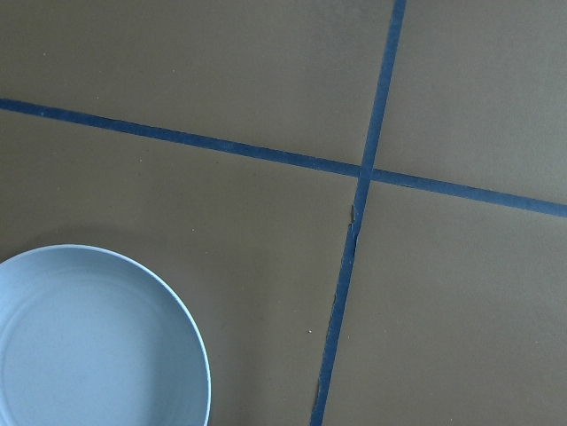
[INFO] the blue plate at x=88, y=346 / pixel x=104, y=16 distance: 290 mm
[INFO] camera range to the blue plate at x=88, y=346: 354 mm
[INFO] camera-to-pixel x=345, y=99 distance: 354 mm
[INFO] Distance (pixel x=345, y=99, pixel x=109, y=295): 265 mm
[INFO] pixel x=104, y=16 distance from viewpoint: 363 mm
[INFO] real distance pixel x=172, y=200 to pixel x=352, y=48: 204 mm
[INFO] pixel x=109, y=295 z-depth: 353 mm
